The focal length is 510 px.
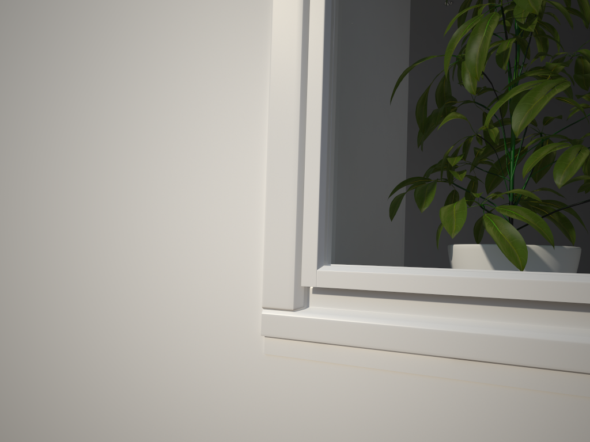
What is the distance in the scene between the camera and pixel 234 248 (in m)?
0.61

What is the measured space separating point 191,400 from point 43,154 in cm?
44

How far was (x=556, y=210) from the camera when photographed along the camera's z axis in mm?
597

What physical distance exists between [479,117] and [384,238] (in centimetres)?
473

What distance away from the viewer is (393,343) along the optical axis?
20.2 inches

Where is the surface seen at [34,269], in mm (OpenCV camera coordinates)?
(-396, 43, 776)

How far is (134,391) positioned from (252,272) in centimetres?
24

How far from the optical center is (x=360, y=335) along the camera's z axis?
528 mm

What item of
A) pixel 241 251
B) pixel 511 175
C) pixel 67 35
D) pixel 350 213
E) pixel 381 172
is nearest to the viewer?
pixel 241 251

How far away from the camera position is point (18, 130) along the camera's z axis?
81cm

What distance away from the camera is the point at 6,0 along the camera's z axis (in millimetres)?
835

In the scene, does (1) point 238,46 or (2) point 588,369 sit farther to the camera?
(1) point 238,46

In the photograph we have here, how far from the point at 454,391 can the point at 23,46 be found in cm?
80

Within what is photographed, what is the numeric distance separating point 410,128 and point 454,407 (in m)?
5.45

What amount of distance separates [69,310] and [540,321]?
61 centimetres

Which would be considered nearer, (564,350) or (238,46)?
(564,350)

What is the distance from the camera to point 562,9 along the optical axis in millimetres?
592

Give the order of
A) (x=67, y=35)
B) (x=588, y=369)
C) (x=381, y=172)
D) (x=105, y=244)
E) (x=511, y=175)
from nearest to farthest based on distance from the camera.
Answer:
(x=588, y=369), (x=511, y=175), (x=105, y=244), (x=67, y=35), (x=381, y=172)

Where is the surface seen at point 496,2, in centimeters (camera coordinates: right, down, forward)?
(127, -151, 323)

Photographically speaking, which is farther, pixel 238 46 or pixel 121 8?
pixel 121 8

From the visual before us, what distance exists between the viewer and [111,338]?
70cm

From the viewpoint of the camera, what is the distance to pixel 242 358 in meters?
0.60

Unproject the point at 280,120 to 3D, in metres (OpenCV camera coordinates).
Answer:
(-0.02, -0.14, 0.58)
